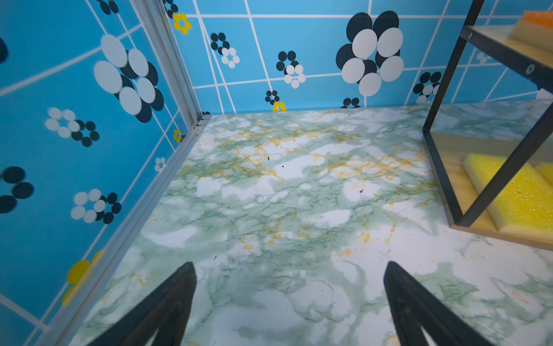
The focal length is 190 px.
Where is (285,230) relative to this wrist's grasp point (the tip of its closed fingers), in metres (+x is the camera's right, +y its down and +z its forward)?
(-0.004, 0.036, 0.165)

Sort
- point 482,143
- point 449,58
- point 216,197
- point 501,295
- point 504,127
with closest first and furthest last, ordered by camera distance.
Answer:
1. point 501,295
2. point 216,197
3. point 482,143
4. point 504,127
5. point 449,58

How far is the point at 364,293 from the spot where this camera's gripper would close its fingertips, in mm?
154

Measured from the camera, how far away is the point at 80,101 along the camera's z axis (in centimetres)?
27.7

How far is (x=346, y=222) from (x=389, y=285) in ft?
0.57

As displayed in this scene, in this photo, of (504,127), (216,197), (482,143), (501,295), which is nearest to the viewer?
(501,295)

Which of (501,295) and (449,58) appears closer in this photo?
(501,295)

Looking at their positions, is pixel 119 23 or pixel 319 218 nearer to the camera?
pixel 319 218

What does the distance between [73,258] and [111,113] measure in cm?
20.5

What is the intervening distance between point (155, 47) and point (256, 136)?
28.1 cm

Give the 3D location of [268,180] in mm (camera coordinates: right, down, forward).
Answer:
(-34, 30, 328)

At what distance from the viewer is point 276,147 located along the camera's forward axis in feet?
1.29

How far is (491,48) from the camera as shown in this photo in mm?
213

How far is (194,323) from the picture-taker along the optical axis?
0.19 meters

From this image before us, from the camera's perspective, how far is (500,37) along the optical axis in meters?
0.22

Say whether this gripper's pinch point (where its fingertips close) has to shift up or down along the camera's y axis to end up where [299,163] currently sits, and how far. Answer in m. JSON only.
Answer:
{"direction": "up", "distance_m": 0.047}

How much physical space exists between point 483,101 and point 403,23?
0.31 m

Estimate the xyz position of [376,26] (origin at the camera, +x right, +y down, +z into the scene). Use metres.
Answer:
(0.191, -0.276, 0.425)

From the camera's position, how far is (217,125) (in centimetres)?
46.9

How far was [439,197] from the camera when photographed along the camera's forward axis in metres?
0.28

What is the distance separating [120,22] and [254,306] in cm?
47.7

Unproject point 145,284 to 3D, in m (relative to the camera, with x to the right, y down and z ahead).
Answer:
(-0.164, 0.132, 0.221)

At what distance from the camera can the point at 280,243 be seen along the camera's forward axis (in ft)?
0.81

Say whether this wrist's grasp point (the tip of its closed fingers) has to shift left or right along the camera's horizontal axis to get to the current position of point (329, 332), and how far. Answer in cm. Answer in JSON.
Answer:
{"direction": "right", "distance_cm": 3.9}

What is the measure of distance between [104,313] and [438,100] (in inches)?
21.04

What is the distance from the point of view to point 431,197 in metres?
0.28

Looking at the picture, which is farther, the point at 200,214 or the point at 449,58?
the point at 449,58
